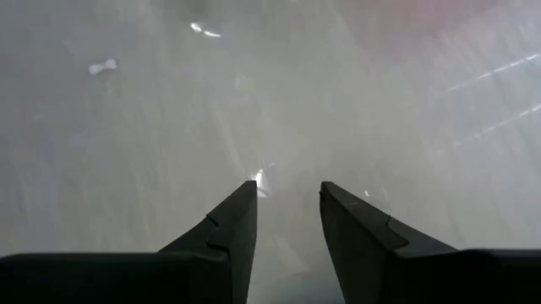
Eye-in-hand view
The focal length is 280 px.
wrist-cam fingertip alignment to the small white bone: Left by 172mm and up by 37mm
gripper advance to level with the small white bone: 170mm
